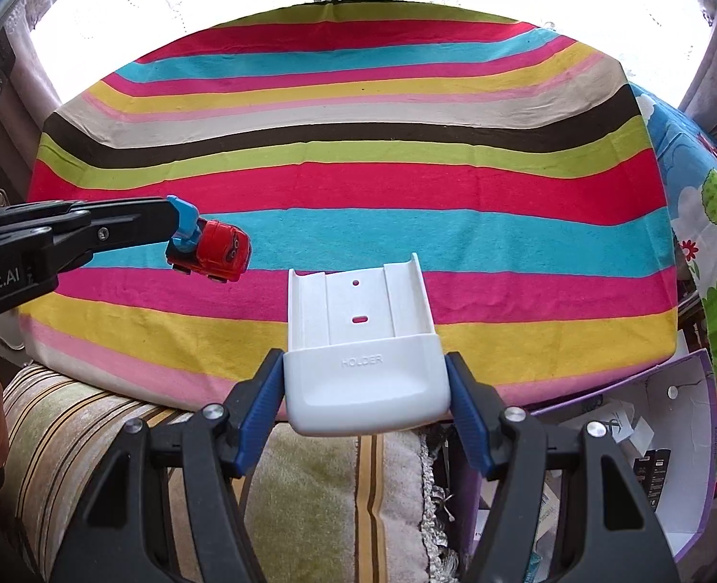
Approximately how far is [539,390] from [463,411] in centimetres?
12.6

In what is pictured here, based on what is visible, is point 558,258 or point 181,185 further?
point 181,185

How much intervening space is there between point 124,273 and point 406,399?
307mm

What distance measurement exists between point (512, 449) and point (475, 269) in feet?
0.57

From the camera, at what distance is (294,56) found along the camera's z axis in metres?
0.41

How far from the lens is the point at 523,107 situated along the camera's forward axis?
0.30 metres

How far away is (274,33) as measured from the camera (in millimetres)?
383

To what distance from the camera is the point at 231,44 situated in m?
0.38

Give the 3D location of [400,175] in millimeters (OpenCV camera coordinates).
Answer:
(41, -114, 274)

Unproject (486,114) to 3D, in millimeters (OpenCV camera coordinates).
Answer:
(172, -236, 320)

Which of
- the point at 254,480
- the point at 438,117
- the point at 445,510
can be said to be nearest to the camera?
the point at 254,480

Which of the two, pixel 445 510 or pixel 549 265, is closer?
pixel 445 510

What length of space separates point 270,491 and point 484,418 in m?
0.11

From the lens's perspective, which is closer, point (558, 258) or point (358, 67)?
point (558, 258)

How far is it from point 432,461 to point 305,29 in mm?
651

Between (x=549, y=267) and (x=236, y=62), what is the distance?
23.46 inches

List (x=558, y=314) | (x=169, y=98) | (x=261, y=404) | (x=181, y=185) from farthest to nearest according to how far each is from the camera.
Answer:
(x=169, y=98)
(x=181, y=185)
(x=558, y=314)
(x=261, y=404)

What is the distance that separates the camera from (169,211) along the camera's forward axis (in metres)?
0.11

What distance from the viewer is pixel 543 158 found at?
0.28 meters

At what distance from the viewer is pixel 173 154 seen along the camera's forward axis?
33.6 cm

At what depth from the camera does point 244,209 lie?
10.46 inches

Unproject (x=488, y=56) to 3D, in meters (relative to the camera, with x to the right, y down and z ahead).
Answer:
(0.219, -0.393, 0.345)

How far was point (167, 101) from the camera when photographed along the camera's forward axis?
369 mm
